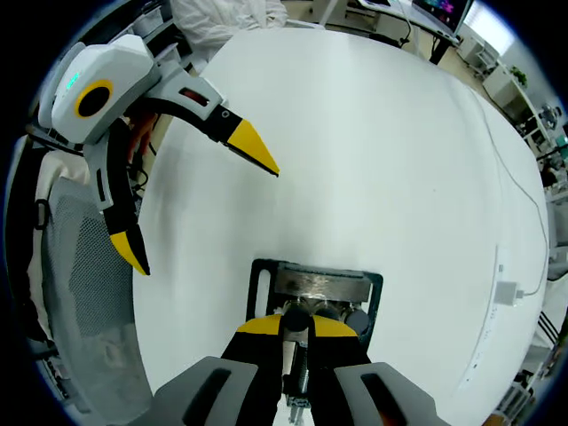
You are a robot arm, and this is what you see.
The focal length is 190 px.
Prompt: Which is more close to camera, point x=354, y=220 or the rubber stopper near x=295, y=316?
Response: The rubber stopper near x=295, y=316.

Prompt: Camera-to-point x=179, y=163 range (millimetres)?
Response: ~209 mm.

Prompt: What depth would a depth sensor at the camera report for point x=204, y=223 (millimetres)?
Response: ~196 mm.

